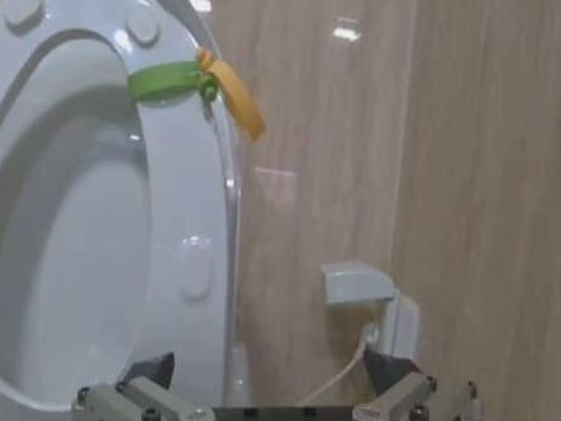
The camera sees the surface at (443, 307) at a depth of 64.0 centimetres.
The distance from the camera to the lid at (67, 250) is 47.8 centimetres.
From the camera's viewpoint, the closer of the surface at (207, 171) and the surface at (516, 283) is the surface at (207, 171).
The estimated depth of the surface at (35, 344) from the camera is 45.6 centimetres.
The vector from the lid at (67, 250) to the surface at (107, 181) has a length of 8.1 centimetres.
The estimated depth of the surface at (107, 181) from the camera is 49.6 centimetres.
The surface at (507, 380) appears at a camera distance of 47.6 centimetres.
